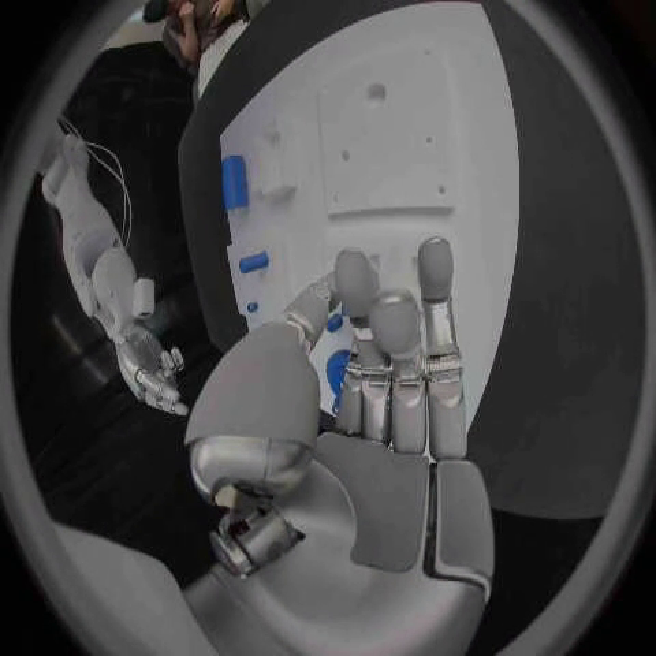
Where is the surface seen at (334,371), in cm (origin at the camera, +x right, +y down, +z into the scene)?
(0.5, 4.1, 21.5)

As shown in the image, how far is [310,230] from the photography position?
18.5 cm

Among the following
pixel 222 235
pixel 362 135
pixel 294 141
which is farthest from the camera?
pixel 222 235

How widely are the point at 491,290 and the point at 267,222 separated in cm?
24.9

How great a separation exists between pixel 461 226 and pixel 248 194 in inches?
10.19

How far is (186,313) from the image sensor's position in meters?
0.87

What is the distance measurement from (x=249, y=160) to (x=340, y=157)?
0.15m

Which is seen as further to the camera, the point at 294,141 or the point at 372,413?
the point at 294,141

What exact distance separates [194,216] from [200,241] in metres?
0.06

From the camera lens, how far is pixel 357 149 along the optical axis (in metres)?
0.12

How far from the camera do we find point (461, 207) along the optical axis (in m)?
0.10

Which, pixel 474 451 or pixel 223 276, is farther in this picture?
pixel 223 276

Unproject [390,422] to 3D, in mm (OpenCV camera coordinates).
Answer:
(31, 40, 88)

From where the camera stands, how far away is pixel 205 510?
0.43 metres

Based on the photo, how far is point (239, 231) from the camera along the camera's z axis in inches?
10.36

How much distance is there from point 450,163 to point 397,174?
1.57 inches

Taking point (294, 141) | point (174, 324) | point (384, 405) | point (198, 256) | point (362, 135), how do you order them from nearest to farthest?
point (384, 405), point (362, 135), point (294, 141), point (198, 256), point (174, 324)

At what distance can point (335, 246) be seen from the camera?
171 millimetres

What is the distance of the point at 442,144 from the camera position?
0.293 ft

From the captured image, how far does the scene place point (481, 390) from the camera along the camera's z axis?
5.22 inches

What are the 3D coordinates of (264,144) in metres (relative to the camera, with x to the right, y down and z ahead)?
(-0.076, -0.169, 0.167)

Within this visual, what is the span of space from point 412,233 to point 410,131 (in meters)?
0.06

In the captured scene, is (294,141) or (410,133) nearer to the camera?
(410,133)
